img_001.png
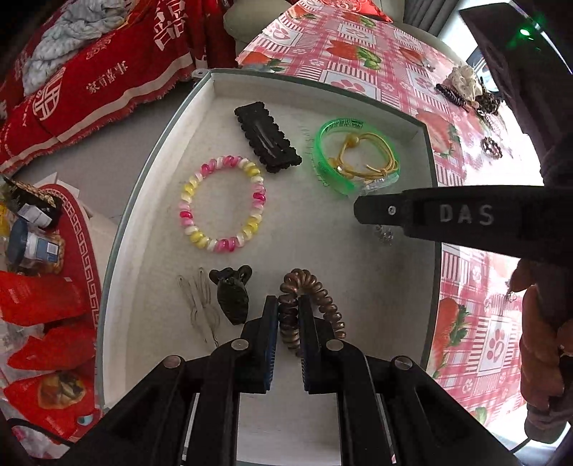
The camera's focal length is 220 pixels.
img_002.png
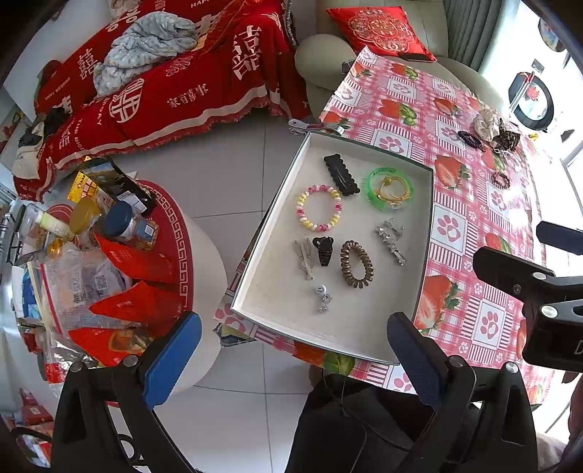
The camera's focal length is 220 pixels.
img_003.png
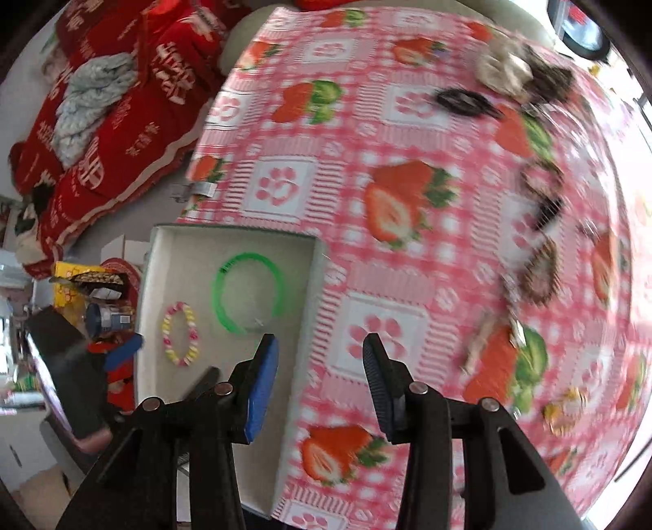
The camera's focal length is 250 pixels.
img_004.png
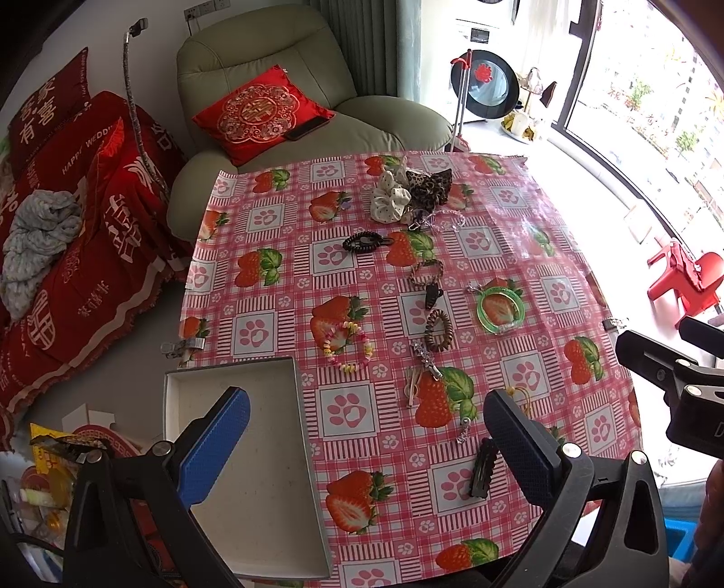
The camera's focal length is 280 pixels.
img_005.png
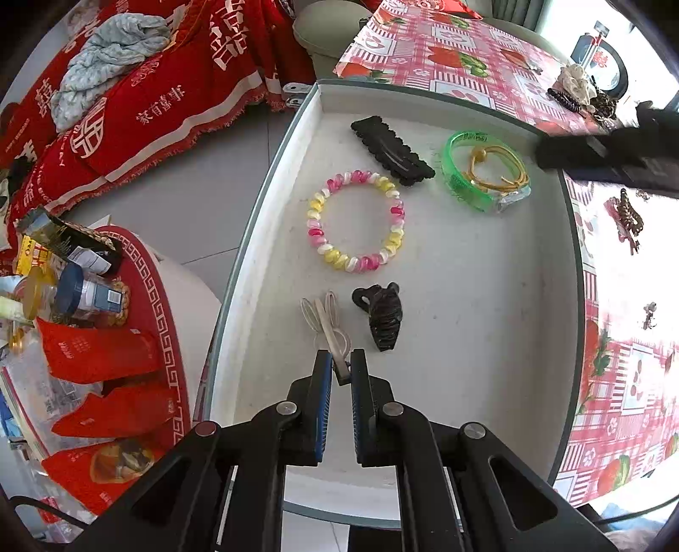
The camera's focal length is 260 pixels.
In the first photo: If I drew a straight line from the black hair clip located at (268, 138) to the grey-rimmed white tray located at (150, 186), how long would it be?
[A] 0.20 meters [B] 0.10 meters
B
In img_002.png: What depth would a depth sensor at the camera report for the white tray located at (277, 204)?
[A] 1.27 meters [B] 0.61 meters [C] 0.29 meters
C
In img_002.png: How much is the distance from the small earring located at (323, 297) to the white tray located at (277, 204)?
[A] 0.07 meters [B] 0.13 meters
B
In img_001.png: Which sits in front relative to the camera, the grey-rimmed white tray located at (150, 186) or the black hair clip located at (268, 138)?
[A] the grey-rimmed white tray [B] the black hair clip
A
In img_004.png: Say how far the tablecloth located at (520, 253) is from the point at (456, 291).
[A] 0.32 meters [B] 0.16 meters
B
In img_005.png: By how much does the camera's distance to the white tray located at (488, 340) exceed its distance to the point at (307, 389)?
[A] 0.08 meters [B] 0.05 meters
B
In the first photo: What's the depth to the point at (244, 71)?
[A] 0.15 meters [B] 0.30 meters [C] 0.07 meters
A
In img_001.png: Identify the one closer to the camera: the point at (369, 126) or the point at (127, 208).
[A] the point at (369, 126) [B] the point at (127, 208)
B
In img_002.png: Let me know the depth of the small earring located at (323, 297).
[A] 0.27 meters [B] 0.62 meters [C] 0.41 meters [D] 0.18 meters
A
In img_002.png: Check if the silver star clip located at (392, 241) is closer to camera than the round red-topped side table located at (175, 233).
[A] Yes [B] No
A
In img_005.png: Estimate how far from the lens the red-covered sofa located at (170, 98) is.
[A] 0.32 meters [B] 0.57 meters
B
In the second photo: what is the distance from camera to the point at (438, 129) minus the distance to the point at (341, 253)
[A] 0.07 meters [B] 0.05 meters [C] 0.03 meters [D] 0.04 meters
A
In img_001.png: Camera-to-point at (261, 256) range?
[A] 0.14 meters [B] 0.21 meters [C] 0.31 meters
A
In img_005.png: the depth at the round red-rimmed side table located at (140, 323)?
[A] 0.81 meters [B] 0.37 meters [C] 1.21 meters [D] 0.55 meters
B
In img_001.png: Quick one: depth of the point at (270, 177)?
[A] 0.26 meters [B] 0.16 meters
B
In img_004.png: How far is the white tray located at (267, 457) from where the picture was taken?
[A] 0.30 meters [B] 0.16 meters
A
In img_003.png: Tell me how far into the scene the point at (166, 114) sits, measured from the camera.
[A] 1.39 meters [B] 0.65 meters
B
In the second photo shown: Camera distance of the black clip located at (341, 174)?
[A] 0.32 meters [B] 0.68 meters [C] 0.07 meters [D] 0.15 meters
A
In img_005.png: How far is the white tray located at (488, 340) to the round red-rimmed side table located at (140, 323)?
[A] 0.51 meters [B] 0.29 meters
A
